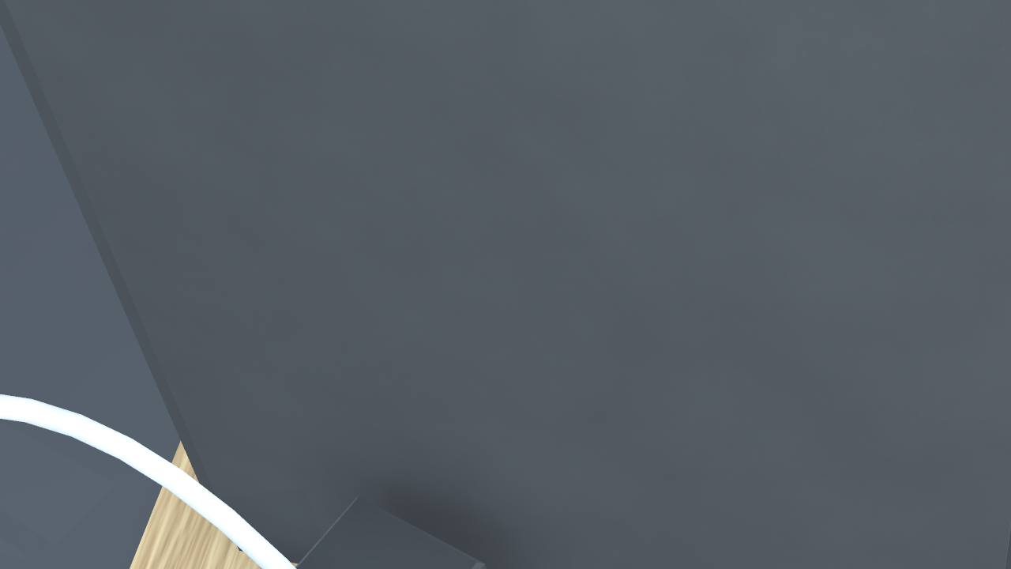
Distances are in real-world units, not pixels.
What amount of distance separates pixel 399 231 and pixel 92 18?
114 millimetres

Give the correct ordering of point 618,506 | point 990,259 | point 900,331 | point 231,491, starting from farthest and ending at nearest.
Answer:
point 231,491 → point 618,506 → point 900,331 → point 990,259

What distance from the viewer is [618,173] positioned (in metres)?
0.493

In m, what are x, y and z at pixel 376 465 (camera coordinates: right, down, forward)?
(-0.049, 0.069, 0.652)

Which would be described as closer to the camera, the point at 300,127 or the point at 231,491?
the point at 300,127

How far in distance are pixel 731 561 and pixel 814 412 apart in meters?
0.099

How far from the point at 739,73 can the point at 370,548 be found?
0.869 ft

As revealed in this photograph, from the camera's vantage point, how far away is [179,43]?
1.687 ft

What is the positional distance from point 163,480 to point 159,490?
0.155 metres

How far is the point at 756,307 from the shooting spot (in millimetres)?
515

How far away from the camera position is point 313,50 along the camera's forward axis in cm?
49.7

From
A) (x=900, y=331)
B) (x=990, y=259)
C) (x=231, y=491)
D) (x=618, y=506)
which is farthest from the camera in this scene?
(x=231, y=491)

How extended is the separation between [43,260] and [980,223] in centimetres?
55.8

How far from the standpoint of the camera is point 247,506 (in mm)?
709

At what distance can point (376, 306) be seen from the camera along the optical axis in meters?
0.578

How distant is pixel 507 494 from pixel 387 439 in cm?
4.9

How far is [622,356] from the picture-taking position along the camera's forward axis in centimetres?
55.4

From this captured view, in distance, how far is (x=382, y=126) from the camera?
51.1 centimetres

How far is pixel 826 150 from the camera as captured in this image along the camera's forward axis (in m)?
0.460

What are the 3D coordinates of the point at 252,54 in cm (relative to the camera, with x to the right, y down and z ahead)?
(-7.5, -6.8, 50.7)

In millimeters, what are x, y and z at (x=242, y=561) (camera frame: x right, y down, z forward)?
(-113, 119, 736)

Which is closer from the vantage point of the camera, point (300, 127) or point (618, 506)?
point (300, 127)
